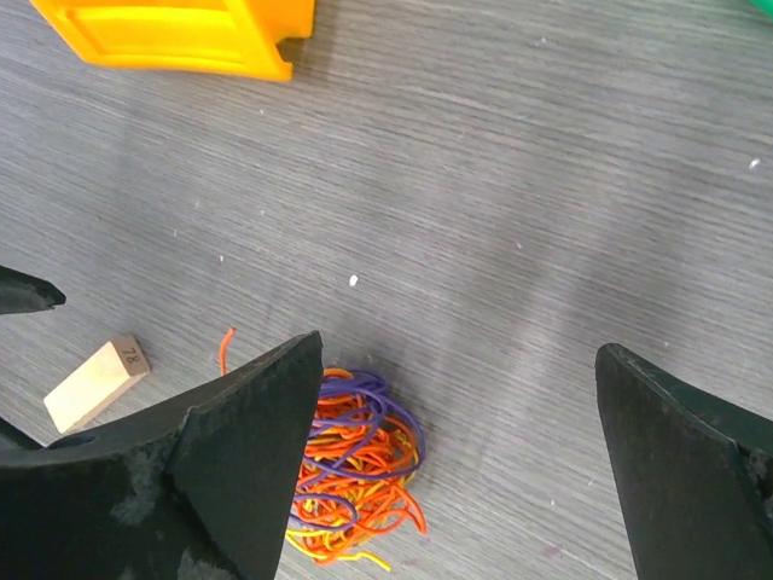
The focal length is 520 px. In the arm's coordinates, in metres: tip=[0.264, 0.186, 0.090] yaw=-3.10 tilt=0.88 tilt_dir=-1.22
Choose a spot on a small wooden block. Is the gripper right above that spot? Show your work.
Small wooden block: at (115, 367)
Going straight down, the gripper lands at: (522, 321)
Offset right in the picture ≈ -0.230 m
Offset up in the picture ≈ -0.034 m
Picture right, in the arm's axes = (cos(yaw), sin(yaw)) = (cos(-3.10), sin(-3.10)) = (-0.999, -0.042)
Picture up, in the arm's axes = (-sin(yaw), cos(yaw)) = (0.042, -0.999)
Move = offset right · picture right + offset up · picture up = -0.230 · (-0.999, -0.042) + (-0.034) · (0.042, -0.999) = (0.228, 0.044) m
New position = tip + move = (0.264, 0.186) + (0.228, 0.044) = (0.492, 0.230) m
Length of the move = √(0.228² + 0.044²) = 0.232 m
Lined up (within 0.02 m)? 0.232 ≥ 0.02, so no
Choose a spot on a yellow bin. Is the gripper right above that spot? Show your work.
Yellow bin: at (186, 35)
Going straight down, the gripper lands at: (522, 321)
Offset right in the picture ≈ -0.135 m
Offset up in the picture ≈ 0.121 m
Picture right, in the arm's axes = (cos(yaw), sin(yaw)) = (cos(-3.10), sin(-3.10)) = (-0.999, -0.042)
Picture up, in the arm's axes = (-sin(yaw), cos(yaw)) = (0.042, -0.999)
Move = offset right · picture right + offset up · picture up = -0.135 · (-0.999, -0.042) + 0.121 · (0.042, -0.999) = (0.140, -0.115) m
New position = tip + move = (0.264, 0.186) + (0.140, -0.115) = (0.404, 0.071) m
Length of the move = √(0.140² + (-0.115)²) = 0.181 m
Lined up (within 0.02 m)? 0.181 ≥ 0.02, so no
